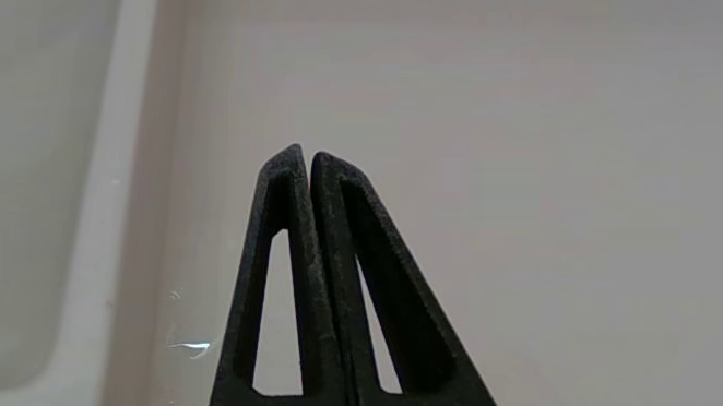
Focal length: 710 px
A string stretched from the spot at x=677, y=200 to the spot at x=507, y=255 would measure 8.3 cm.
Measured from the camera, the spot at x=722, y=269 is 30.3 cm away.
Judging by eye, the spot at x=541, y=377 is 26.7 cm from the camera.
Straight-line distance, the spot at x=33, y=81 to the spot at x=530, y=312: 25.8 cm.
The camera is separated from the spot at x=677, y=200 by 31.9 cm.
Measured from the camera, the spot at x=507, y=255 is 29.3 cm away.
